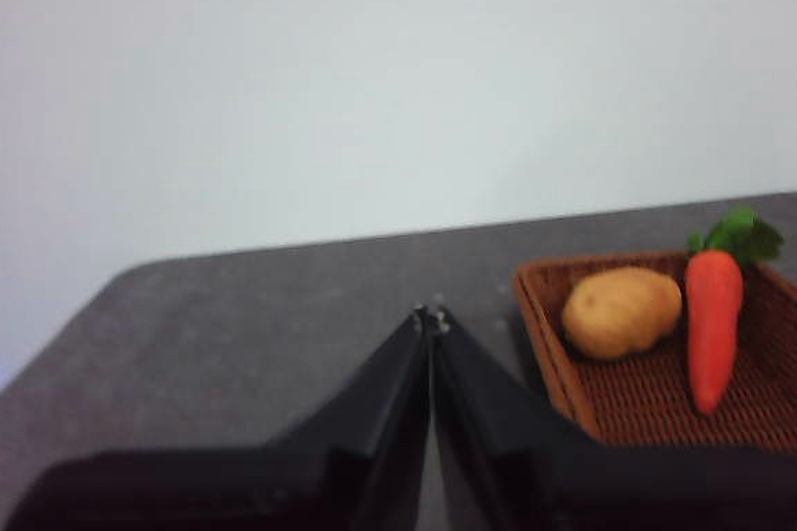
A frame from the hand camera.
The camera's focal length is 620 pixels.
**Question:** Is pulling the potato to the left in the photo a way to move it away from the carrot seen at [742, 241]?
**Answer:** yes

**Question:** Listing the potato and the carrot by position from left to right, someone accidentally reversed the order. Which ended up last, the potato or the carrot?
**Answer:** the potato

